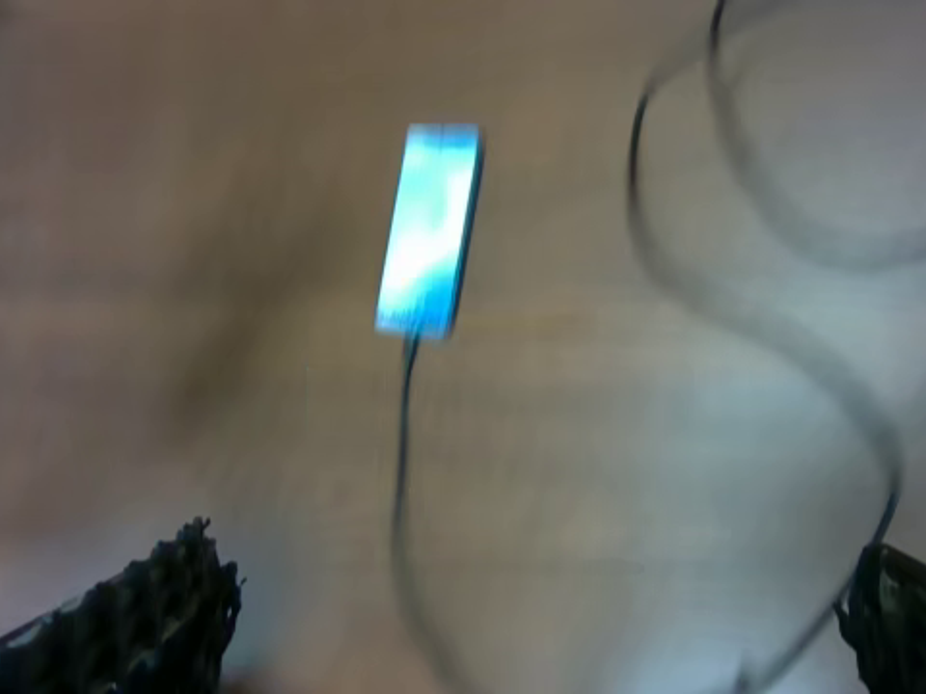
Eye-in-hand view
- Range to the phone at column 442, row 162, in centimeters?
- I'd estimate 51.8 centimeters.
